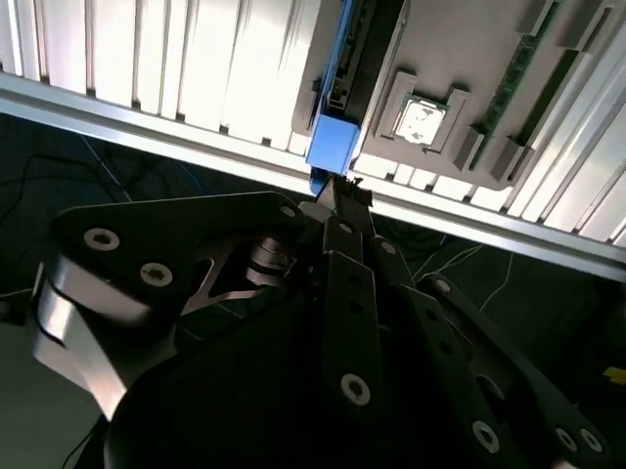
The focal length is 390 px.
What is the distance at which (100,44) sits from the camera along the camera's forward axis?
12.39 inches

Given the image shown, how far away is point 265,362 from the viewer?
7.1 centimetres

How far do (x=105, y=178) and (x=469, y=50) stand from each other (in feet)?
4.092

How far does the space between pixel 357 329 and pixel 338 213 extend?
0.069 meters

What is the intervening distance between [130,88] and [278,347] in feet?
1.087

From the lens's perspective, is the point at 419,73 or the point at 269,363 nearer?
the point at 269,363

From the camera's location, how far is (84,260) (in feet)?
0.226

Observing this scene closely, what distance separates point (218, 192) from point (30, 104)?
36.43 inches

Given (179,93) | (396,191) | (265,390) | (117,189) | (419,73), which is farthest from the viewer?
(117,189)

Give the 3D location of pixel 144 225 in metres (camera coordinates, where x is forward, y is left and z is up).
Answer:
(0.083, 0.036, 0.002)

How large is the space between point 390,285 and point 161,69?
0.992 feet

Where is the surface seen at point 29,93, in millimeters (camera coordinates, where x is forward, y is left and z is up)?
(337, 248, 123)

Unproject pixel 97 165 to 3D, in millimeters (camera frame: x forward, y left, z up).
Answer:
(1238, 690, 216)

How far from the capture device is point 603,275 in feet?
1.320

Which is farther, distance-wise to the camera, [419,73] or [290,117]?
[290,117]

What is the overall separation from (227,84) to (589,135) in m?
0.317

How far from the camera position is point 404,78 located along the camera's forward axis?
0.992ft

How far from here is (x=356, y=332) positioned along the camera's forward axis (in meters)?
0.078

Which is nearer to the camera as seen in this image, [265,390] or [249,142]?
[265,390]

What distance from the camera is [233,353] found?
0.070 meters

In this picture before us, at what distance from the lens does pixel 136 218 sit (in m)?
0.084

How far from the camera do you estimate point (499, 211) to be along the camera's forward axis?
0.378 meters

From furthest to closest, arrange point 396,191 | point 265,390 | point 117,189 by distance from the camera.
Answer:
point 117,189 → point 396,191 → point 265,390
